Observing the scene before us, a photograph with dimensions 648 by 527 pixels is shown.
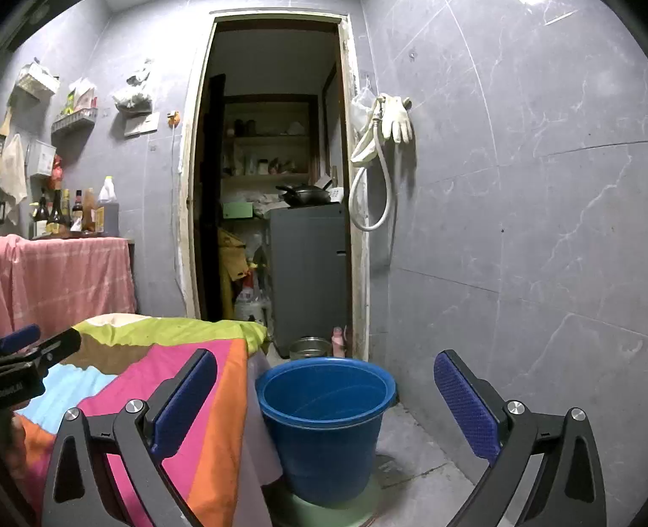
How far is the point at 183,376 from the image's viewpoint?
8.3 cm

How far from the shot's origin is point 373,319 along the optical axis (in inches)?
43.56

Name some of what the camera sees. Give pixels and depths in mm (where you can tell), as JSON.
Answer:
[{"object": "grey cabinet", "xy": [310, 277], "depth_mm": 1413}, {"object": "hose", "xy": [381, 156], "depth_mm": 892}, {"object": "doorway", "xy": [274, 183]}, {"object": "metal pot", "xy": [310, 348], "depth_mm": 1347}, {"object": "blue plastic bucket", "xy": [325, 421], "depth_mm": 336}]

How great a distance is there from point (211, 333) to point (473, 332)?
63.1 cm

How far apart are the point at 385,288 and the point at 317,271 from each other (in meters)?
0.447

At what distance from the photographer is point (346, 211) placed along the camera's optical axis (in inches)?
45.73

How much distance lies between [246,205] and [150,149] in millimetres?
1219

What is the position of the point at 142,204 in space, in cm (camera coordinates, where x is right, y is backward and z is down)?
(-72.9, -84.7, -24.6)

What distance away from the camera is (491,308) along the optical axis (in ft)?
1.740

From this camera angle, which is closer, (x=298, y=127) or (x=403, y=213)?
(x=403, y=213)

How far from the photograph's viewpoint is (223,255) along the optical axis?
72.16 inches

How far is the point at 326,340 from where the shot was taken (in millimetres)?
1328

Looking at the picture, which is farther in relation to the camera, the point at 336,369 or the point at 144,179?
the point at 144,179

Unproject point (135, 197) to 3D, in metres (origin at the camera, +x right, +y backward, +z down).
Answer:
(-0.763, -0.835, -0.277)

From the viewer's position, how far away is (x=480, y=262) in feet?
1.864

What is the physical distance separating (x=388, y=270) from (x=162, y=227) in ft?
3.109

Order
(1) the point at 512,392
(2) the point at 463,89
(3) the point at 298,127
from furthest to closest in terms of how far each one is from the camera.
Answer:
(3) the point at 298,127 → (2) the point at 463,89 → (1) the point at 512,392

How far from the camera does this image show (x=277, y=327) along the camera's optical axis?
1.389 metres
